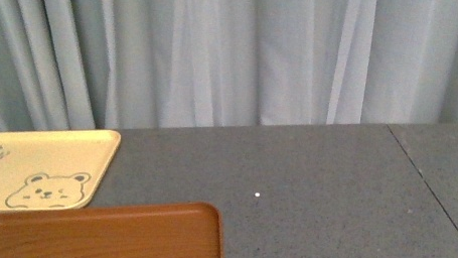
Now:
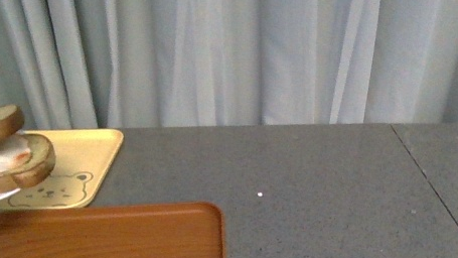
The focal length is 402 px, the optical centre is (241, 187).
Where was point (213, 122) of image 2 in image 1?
[211, 123]
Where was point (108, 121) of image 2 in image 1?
[105, 122]
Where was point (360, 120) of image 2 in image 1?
[357, 120]
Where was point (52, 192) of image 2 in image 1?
[50, 193]
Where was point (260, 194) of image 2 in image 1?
[257, 194]
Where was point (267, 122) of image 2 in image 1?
[264, 123]
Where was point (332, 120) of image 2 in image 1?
[329, 120]
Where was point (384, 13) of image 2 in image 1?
[380, 14]
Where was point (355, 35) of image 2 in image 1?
[352, 36]
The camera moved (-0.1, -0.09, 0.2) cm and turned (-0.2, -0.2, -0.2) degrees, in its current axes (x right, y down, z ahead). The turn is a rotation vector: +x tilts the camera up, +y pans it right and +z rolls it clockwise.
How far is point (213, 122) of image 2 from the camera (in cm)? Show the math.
Same point in image 1: (211, 123)
Lens distortion: small
Without the rotation = (211, 123) rotated by (0.2, 0.2, 0.2) degrees = (213, 121)
Parallax in y = 121 - 122 = -1 px, too small to triangulate
Estimated depth ≈ 73.0 cm
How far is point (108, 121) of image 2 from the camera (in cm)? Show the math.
Same point in image 1: (105, 122)
Lens distortion: small
Without the rotation = (105, 122) rotated by (0.2, 0.2, 0.2) degrees = (107, 120)
Parallax in x = 107 - 108 = -1 px, too small to triangulate
Estimated depth ≈ 73.2 cm
